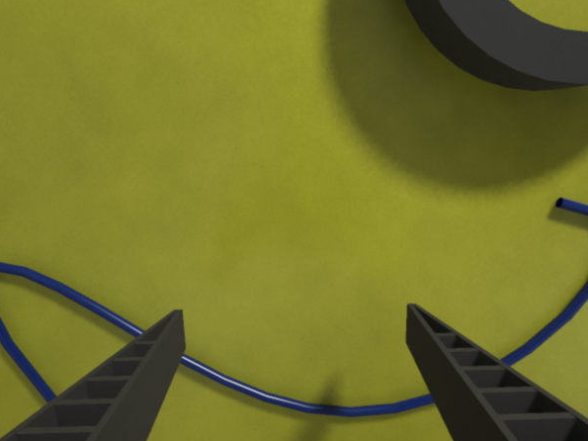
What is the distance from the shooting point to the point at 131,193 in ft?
0.491

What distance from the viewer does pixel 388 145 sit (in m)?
0.143

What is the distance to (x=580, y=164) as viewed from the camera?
0.142m

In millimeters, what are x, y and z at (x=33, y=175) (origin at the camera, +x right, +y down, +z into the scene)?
(-95, -16, 149)

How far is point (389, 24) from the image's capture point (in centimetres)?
13.4

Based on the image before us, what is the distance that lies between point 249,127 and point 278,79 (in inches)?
0.74

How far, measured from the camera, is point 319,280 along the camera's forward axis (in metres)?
0.155

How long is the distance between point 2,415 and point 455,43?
0.222m

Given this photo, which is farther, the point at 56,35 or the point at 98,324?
the point at 98,324

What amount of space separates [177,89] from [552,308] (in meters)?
0.159

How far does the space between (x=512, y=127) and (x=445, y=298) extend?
6.6 cm

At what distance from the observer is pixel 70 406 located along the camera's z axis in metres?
0.083

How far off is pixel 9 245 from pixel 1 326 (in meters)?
0.033

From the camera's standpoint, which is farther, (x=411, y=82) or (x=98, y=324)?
(x=98, y=324)

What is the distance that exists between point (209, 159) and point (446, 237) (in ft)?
0.296

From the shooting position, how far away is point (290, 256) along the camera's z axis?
6.03 inches

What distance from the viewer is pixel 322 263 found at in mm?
153

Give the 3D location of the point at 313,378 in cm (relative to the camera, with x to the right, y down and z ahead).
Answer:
(0.8, 6.3, 16.4)

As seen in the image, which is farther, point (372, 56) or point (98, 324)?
point (98, 324)

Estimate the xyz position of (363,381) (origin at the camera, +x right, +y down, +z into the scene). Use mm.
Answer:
(28, 64, 164)

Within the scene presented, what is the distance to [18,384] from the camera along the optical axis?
0.555ft
